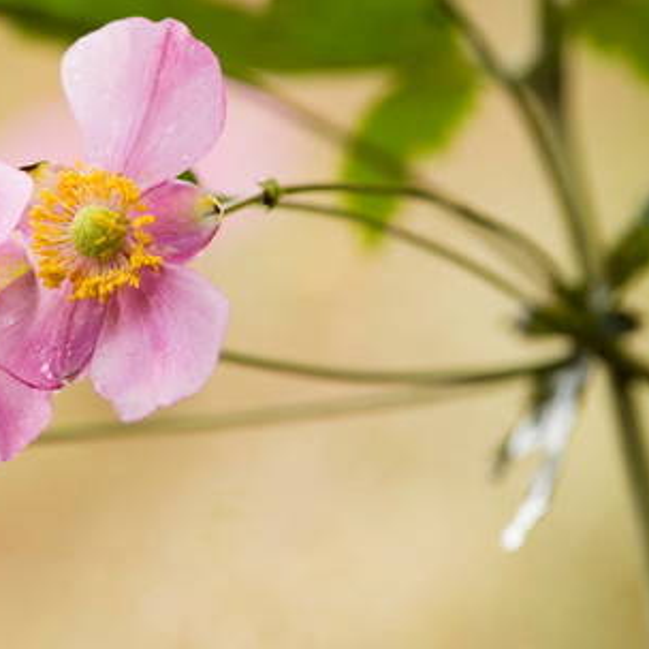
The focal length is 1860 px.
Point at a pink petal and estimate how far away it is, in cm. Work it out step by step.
Location: (144, 99)
Edges: (97, 30), (193, 163)
Apparent size = √((193 - 97)² + (163 - 30)²) = 164 px
Actual size ≈ 1.9 cm
Depth = focal length · actual size / apparent size = 1860 · 1.9 / 164 = 21.5 cm
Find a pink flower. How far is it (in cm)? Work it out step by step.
Location: (122, 229)
Edges: (101, 391), (152, 24)
Apparent size = √((152 - 101)² + (391 - 24)²) = 371 px
Actual size ≈ 4.4 cm
Depth = focal length · actual size / apparent size = 1860 · 4.4 / 371 = 22.1 cm
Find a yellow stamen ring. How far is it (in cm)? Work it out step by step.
Location: (92, 233)
Edges: (75, 165), (107, 297)
Apparent size = √((107 - 75)² + (297 - 165)²) = 136 px
Actual size ≈ 1.6 cm
Depth = focal length · actual size / apparent size = 1860 · 1.6 / 136 = 21.9 cm
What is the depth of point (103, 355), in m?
0.220
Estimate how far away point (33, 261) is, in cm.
22.3
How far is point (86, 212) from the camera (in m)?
0.224
